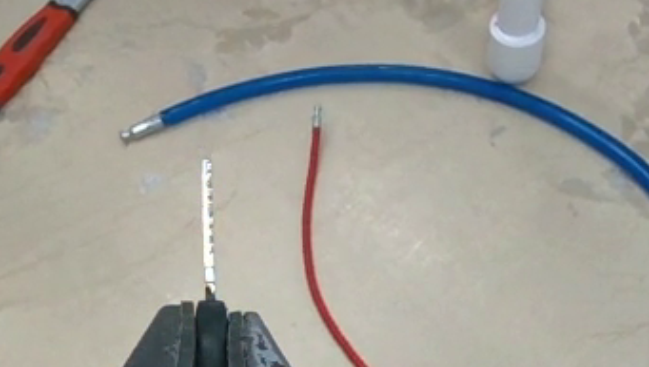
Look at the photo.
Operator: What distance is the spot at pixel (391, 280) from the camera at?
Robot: 0.503 m
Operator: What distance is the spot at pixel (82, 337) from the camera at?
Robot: 0.503 m
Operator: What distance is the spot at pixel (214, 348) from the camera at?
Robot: 0.119 m
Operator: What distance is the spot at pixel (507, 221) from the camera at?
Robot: 0.517 m
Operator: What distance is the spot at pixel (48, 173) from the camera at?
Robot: 0.573 m
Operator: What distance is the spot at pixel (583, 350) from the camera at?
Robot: 0.470 m
